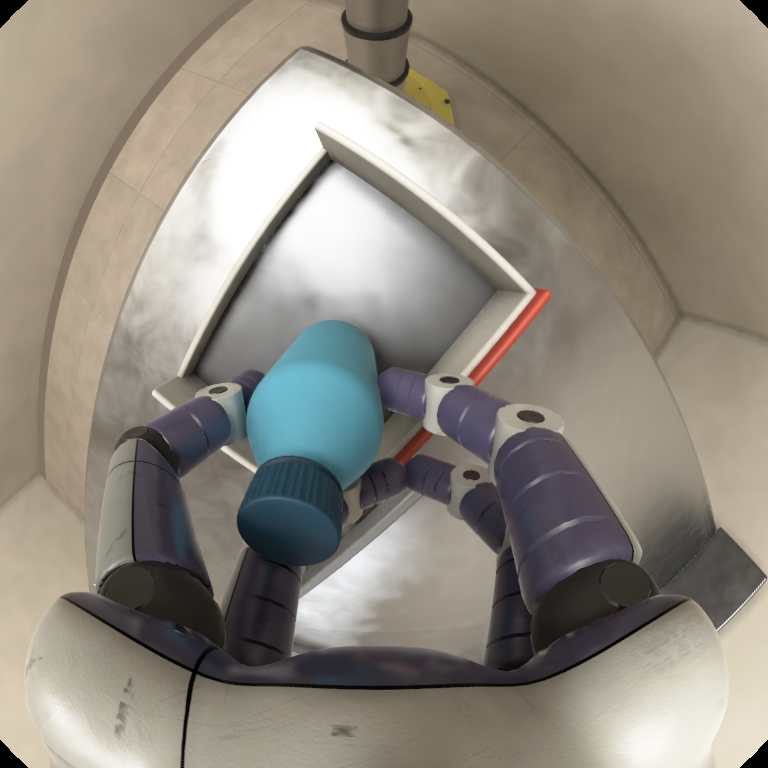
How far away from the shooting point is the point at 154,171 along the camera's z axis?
2.906 ft

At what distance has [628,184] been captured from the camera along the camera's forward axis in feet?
2.62

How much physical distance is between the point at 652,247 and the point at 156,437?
1708 millimetres

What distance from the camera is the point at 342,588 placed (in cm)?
44.1

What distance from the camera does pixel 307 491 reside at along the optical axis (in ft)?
0.29

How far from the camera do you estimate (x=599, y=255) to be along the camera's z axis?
1054 millimetres

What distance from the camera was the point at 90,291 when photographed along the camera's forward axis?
1036 mm

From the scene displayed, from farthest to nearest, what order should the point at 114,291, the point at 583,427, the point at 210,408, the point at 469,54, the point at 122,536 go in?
the point at 114,291 → the point at 469,54 → the point at 583,427 → the point at 210,408 → the point at 122,536

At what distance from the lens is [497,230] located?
27.5 cm

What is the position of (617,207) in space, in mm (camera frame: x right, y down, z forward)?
(1036, -783, 973)

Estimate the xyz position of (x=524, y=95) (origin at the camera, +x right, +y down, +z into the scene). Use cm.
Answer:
(54.6, -112.1, 77.2)

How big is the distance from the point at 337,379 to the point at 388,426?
184 mm

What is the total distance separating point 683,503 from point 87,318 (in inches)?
91.93

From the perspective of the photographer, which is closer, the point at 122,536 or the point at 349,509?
the point at 122,536

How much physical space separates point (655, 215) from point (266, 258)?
1432 millimetres

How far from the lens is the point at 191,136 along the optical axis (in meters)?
0.85

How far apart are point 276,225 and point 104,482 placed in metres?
0.51

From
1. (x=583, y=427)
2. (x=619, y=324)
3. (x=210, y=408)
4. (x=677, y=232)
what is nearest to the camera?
(x=210, y=408)

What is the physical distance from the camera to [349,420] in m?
0.13

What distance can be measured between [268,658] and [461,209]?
1.138 ft

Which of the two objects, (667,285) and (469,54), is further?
(667,285)

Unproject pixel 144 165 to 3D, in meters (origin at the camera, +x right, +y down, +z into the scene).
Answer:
(-1.061, -0.968, 0.868)

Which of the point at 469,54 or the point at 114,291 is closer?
the point at 469,54
